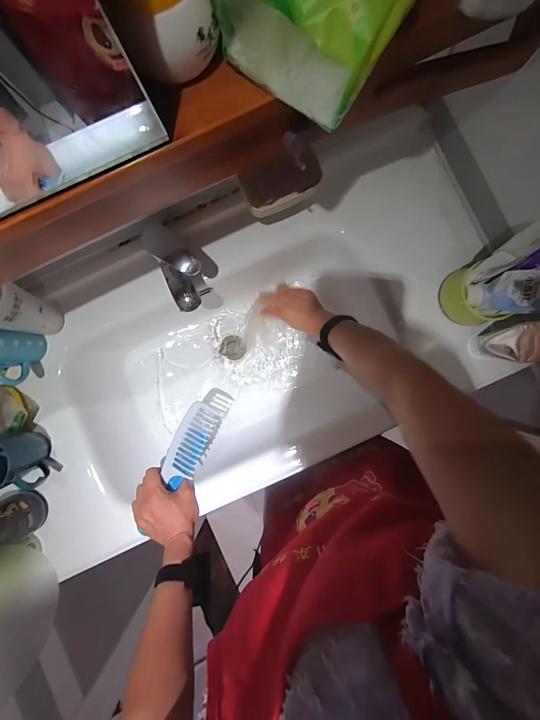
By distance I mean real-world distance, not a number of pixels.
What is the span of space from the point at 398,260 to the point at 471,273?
0.14m

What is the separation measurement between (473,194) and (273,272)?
38.0cm

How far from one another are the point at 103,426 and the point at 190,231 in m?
0.42

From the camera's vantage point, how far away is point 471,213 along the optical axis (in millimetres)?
521

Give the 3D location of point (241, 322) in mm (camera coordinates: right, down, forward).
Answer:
(-65, -91, 689)

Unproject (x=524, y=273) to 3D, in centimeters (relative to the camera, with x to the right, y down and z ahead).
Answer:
(37.4, -13.0, 43.5)

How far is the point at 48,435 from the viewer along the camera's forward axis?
573 millimetres

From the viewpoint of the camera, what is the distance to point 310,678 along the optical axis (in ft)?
0.60

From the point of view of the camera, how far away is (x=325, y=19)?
0.15 m

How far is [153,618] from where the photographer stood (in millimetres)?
411

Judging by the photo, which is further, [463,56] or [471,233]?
[471,233]

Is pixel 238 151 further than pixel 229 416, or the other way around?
pixel 229 416

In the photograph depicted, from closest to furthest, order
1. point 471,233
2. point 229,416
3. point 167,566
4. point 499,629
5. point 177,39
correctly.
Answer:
point 499,629 → point 177,39 → point 167,566 → point 471,233 → point 229,416

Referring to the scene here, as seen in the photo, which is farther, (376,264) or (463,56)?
(376,264)

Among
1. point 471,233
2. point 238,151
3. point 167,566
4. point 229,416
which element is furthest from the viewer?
point 229,416

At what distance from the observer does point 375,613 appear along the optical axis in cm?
20.0

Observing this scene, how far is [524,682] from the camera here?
0.13 meters

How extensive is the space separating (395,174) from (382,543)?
0.58 metres

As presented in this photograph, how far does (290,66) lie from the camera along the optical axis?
180 mm

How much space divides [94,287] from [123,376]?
0.19 meters

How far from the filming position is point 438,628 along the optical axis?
0.548 ft

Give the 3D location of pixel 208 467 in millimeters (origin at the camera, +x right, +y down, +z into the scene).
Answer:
(-119, 205, 600)

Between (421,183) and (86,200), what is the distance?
1.831ft
